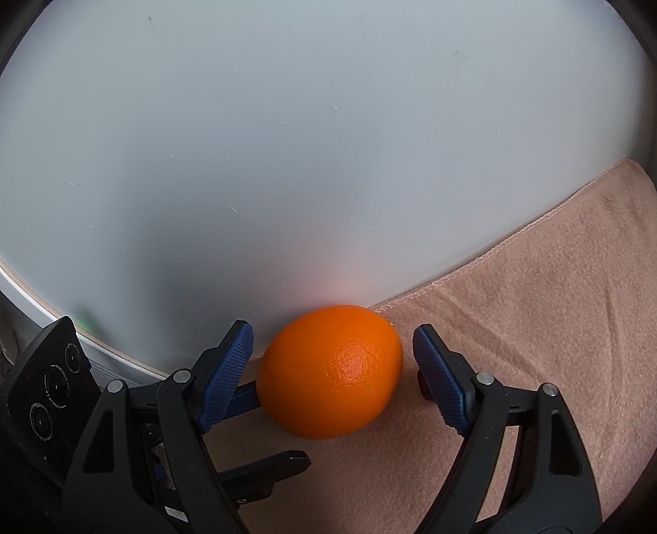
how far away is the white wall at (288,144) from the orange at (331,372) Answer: distance from the orange at (331,372) to the white wall at (288,144) is roughly 79 mm
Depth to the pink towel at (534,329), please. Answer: Along the camera's viewing axis, the pink towel at (534,329) is 88 mm out.
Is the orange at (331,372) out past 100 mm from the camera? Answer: no
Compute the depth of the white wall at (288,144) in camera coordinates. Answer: Measured from the camera, the white wall at (288,144) is 71 mm away.
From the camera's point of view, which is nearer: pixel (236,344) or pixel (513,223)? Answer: When pixel (236,344) and pixel (513,223) are compared by distance to the camera, the closer is pixel (236,344).
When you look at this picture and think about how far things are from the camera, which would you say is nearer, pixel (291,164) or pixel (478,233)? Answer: Comparing pixel (291,164) with pixel (478,233), the nearer to the camera is pixel (291,164).
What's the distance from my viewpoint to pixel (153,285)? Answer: The camera sees pixel (153,285) at a depth of 103 mm.
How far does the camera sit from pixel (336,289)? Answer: In this image, the depth of pixel (336,289) is roughly 127 mm.
